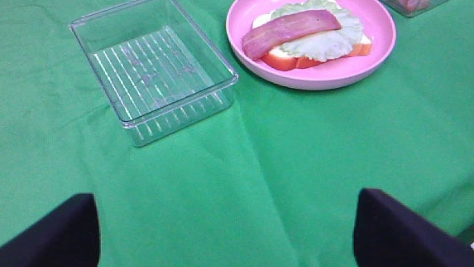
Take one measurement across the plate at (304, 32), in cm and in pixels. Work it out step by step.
True span ≈ 20.8 cm
Edge pixels: (227, 32), (395, 32)
Apparent span = 395 - 227 = 168 px
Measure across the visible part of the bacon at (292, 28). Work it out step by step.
True span ≈ 12.4 cm
Edge pixels: (242, 47), (333, 14)
Apparent span = sqrt((333 - 242)^2 + (47 - 14)^2) = 97 px
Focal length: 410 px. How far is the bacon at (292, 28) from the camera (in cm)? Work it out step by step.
Depth = focal length * true span / apparent span = 410 * 12.4 / 97 = 52.4 cm
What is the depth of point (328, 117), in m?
0.460
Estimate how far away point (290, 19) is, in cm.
51.6
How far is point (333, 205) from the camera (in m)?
0.390
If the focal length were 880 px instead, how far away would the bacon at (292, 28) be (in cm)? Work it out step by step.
Depth = focal length * true span / apparent span = 880 * 12.4 / 97 = 112.5 cm
